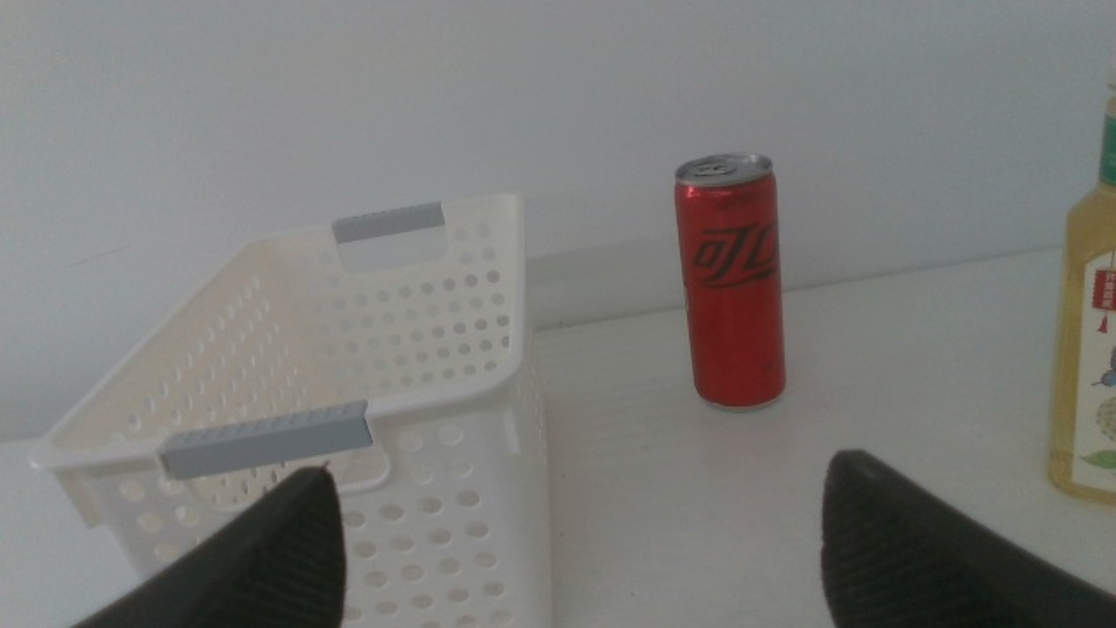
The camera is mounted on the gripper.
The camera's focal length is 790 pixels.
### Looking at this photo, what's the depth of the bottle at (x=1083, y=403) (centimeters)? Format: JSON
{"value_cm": 35.5}

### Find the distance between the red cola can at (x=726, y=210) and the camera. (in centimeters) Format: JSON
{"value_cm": 43.4}

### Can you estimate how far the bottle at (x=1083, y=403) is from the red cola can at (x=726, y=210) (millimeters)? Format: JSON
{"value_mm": 190}

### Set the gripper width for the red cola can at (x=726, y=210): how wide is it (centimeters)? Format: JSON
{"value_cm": 5.5}

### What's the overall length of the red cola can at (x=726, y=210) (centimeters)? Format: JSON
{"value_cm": 15.7}

